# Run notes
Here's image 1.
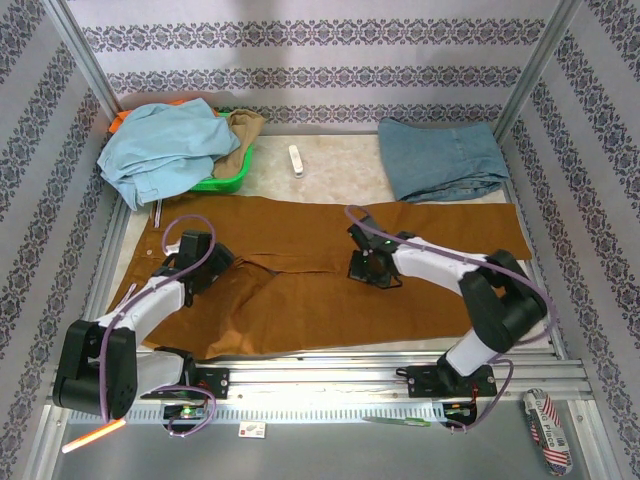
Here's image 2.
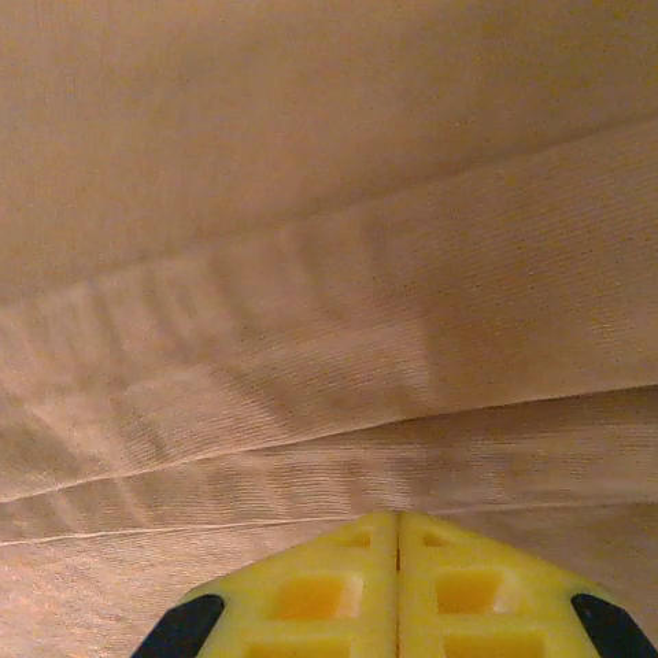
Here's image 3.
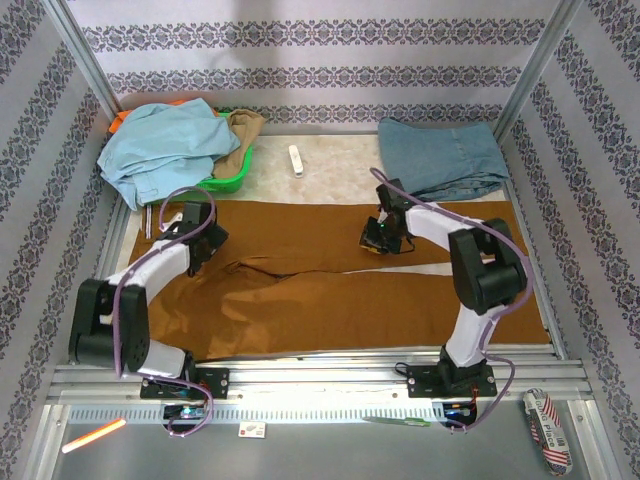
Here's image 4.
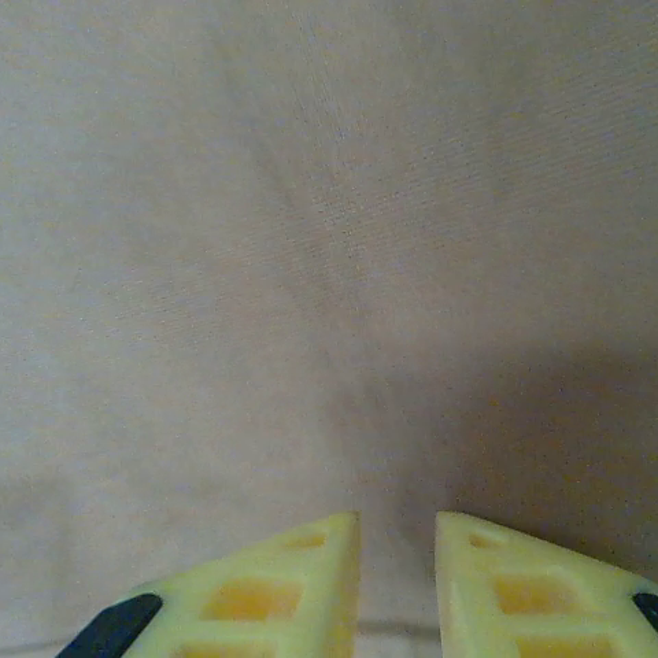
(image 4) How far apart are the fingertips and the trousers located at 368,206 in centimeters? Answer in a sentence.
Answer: The fingertips are 5.7 centimetres from the trousers located at 368,206.
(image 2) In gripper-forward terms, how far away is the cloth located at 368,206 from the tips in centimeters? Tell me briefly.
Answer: Something like 2.4 centimetres.
